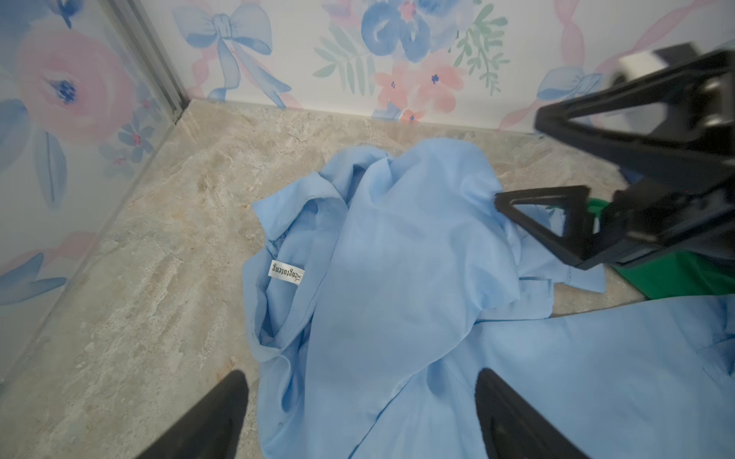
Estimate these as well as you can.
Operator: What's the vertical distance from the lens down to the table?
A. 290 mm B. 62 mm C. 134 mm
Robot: A
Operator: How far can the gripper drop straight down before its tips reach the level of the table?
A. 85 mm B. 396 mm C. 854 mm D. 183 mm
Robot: D
